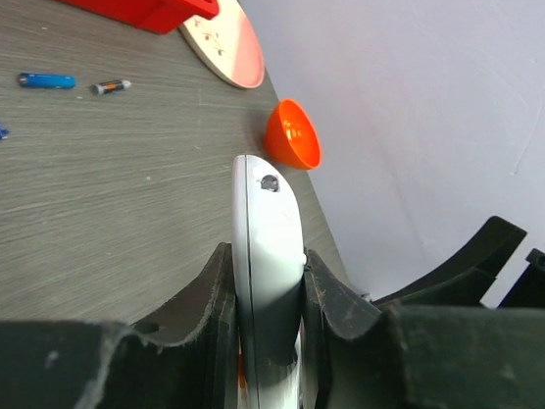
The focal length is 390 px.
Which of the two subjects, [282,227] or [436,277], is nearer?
[282,227]

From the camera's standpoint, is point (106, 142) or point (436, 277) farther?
point (106, 142)

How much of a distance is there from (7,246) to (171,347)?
0.842 ft

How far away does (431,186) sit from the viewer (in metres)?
0.65

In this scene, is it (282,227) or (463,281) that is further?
(463,281)

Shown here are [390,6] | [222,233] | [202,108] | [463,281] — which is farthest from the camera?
[390,6]

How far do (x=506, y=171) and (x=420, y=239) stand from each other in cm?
17.5

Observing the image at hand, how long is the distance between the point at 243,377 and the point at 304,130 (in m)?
0.53

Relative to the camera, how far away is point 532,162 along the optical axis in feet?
1.89

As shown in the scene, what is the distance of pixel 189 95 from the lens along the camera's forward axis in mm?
473

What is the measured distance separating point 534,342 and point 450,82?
661mm

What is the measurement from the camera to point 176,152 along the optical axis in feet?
1.37

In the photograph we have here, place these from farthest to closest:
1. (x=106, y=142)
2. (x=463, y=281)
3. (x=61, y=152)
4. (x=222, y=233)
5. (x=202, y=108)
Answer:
(x=202, y=108), (x=222, y=233), (x=106, y=142), (x=61, y=152), (x=463, y=281)

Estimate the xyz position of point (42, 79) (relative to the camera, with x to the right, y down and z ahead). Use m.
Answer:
(-0.180, -0.097, 0.303)

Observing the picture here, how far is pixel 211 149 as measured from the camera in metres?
0.47

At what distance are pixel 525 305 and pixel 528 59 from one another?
49.1 centimetres

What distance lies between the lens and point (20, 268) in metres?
0.25

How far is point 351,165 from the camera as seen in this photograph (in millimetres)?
698

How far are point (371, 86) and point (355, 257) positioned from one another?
0.31 metres

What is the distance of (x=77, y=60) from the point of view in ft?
1.15

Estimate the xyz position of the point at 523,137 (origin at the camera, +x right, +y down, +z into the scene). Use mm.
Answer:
(383, -102, 575)

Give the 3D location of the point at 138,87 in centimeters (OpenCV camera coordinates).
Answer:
(-13.9, -12.1, 40.4)

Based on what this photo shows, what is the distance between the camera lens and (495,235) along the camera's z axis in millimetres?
222
